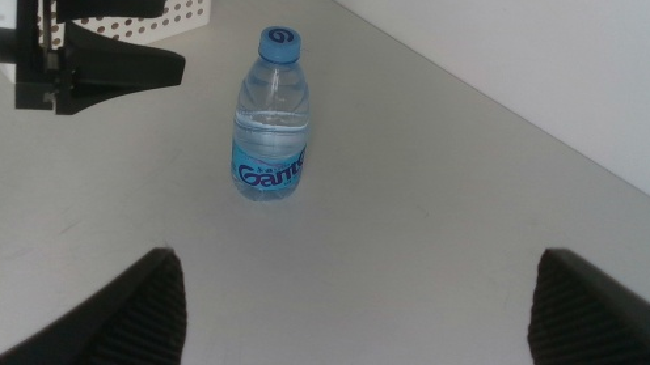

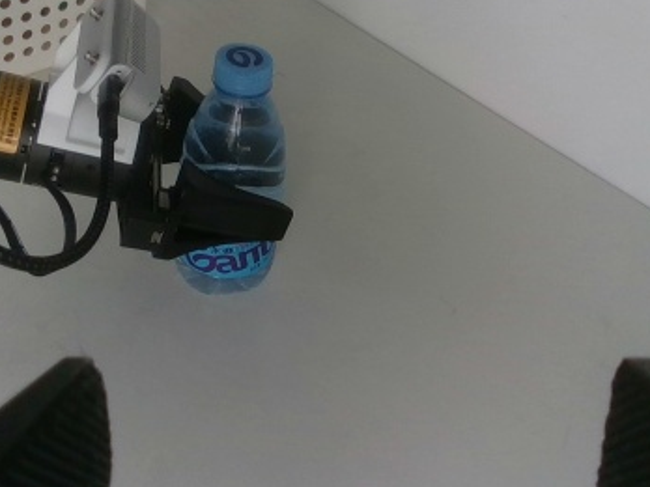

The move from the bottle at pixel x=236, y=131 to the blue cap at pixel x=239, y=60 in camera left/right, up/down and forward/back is 3 mm to the right, 37 mm up and 8 mm back.
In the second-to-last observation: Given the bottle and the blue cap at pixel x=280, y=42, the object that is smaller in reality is the blue cap.
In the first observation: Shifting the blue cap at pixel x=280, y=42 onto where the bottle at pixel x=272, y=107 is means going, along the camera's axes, 9 mm to the left, 48 mm down and 18 mm forward.
